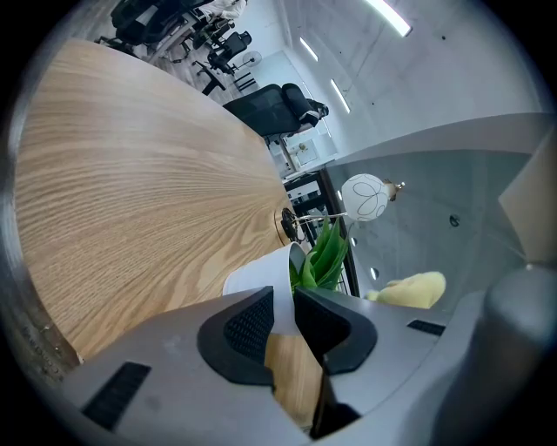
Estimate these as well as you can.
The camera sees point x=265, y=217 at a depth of 34 centimeters.
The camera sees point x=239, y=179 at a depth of 28 centimeters.
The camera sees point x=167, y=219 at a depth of 11 centimeters.
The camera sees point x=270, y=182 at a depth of 50 centimeters.
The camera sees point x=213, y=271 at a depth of 14 centimeters.
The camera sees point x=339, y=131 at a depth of 406 centimeters.
